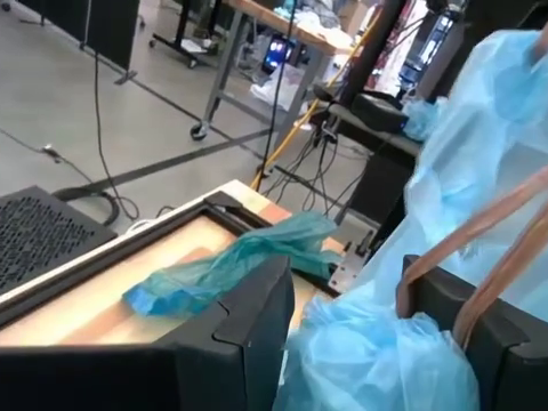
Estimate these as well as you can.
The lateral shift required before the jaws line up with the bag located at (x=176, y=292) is 19 centimeters left.
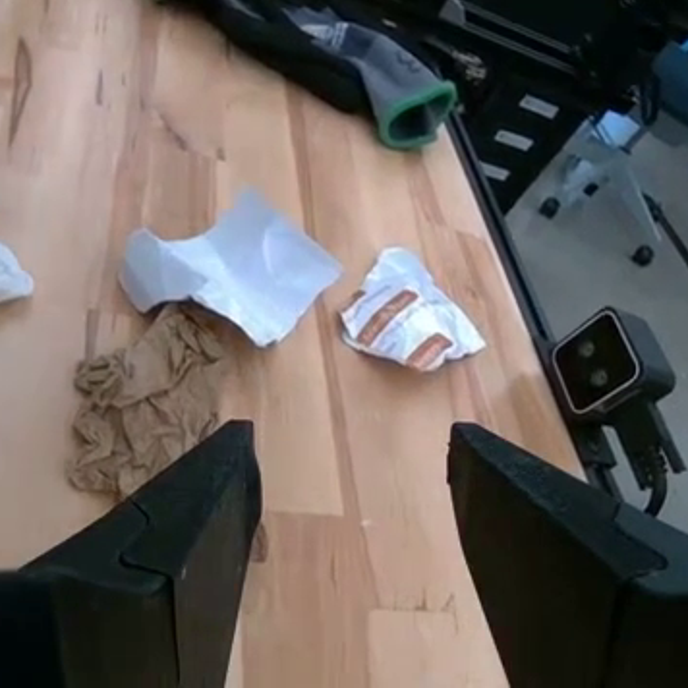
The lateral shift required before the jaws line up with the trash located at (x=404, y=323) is 4 centimeters right.
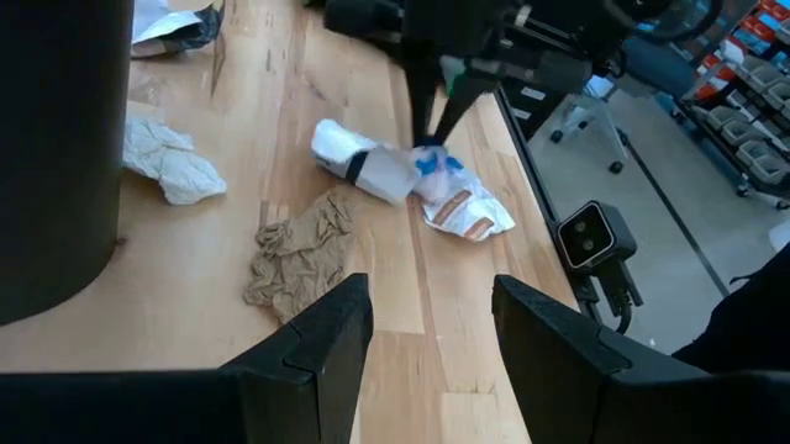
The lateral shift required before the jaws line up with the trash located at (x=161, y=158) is 14 centimeters left.
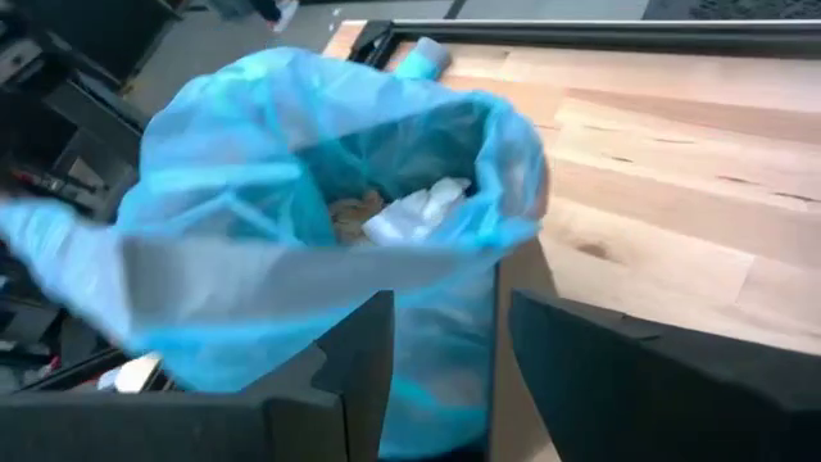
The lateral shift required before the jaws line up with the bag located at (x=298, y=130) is 8 centimeters left.
